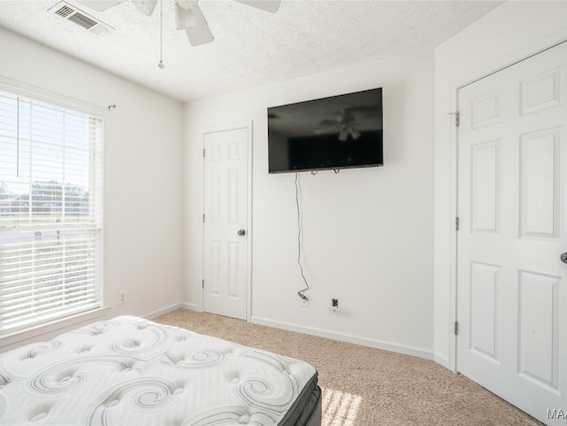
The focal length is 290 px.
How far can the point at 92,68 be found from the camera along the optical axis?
271cm

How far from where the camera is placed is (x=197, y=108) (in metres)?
3.51

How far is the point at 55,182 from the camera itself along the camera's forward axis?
97.3 inches

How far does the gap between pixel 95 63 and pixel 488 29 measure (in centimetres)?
320

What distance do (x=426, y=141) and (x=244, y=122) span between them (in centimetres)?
187

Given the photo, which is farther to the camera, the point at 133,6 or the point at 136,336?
the point at 133,6

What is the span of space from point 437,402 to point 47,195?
3263mm

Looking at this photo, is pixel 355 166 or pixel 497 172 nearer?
pixel 497 172

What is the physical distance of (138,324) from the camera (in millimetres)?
1560

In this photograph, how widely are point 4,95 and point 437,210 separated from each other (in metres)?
3.43

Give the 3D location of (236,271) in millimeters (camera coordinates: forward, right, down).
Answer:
(3243, -521, 660)

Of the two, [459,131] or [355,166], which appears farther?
[355,166]

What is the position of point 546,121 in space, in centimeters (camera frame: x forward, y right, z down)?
(157, 148, -52)

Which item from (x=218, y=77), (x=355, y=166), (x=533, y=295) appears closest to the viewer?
(x=533, y=295)

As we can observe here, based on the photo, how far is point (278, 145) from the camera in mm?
2864

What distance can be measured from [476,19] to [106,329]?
3.01 meters

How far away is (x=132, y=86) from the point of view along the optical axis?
305 centimetres

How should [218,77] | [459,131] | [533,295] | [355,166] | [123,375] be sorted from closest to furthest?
[123,375] < [533,295] < [459,131] < [355,166] < [218,77]

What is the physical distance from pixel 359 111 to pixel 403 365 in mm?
2096

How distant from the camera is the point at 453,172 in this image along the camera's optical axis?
2.12 meters

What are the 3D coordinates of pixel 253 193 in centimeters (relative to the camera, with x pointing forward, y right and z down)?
(314, -32, -22)

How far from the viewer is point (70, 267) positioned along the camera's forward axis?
260cm

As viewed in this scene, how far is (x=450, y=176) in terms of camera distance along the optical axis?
2.15 m
